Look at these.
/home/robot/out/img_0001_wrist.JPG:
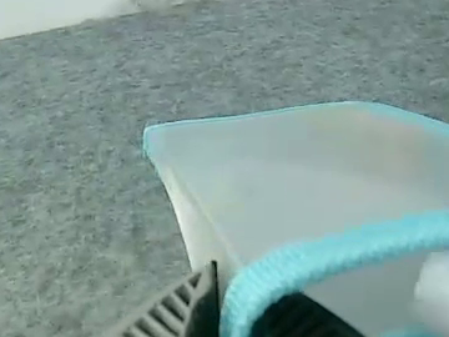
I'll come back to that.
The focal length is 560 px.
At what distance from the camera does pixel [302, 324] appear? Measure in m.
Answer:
0.109
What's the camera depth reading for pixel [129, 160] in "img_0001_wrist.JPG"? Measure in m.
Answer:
0.289
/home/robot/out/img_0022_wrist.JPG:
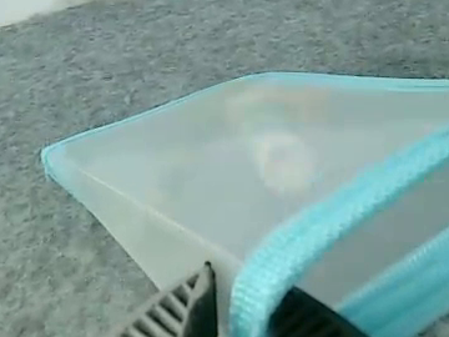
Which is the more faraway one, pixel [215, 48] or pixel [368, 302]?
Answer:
pixel [215, 48]
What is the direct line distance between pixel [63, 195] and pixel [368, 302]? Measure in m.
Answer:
0.179
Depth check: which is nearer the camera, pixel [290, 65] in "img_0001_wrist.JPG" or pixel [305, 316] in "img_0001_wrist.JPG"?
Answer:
pixel [305, 316] in "img_0001_wrist.JPG"
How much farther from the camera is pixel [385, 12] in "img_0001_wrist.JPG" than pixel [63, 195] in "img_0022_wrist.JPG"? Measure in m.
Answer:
0.096
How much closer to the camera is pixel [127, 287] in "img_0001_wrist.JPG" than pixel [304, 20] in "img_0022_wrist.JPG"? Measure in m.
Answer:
0.106
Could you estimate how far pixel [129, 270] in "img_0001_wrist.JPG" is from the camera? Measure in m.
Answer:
0.240
